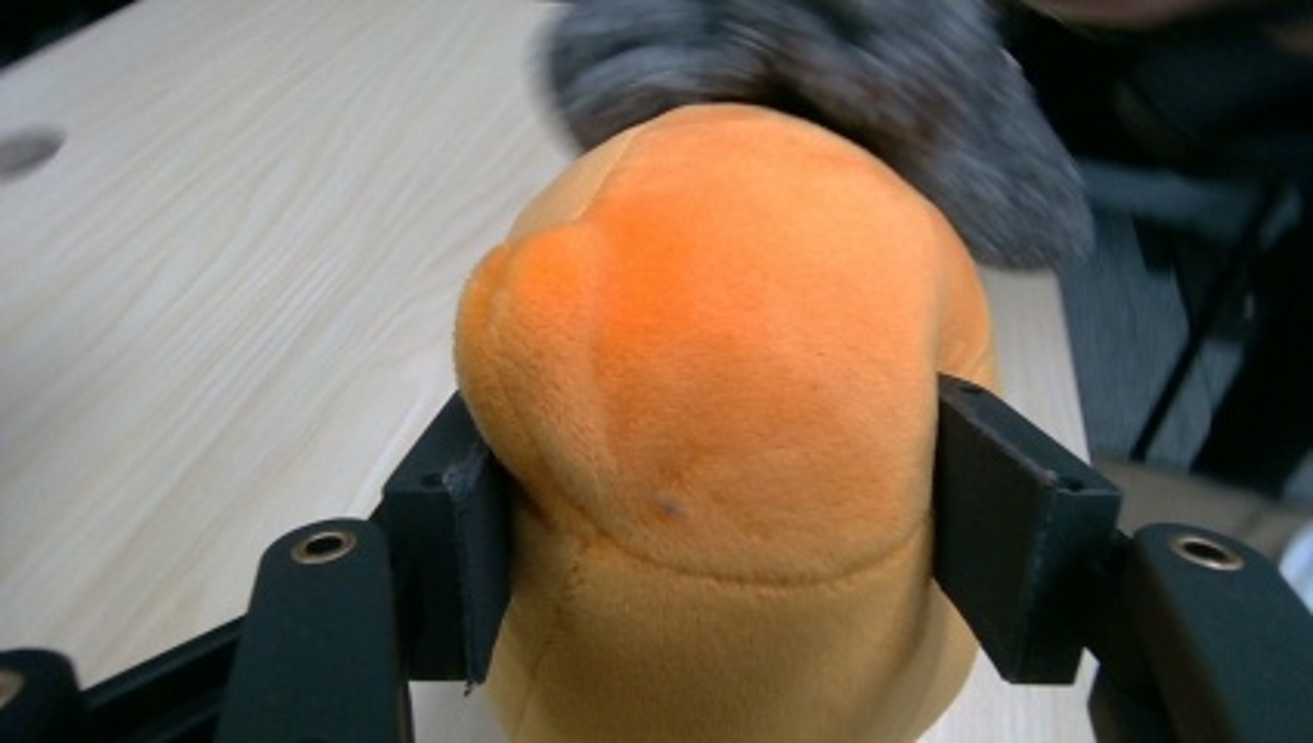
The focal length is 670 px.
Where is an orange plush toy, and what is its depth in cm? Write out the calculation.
Position in the image: (723, 304)
Edge pixels: (478, 422), (933, 422)
Size in pixels = 933 − 478 = 455 px
Physical size ≈ 5.3 cm
Depth = focal length × physical size ÷ size in pixels = 670 × 5.3 ÷ 455 = 7.8 cm
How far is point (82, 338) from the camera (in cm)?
26.3
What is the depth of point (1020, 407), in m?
0.236
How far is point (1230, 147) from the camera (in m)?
0.270
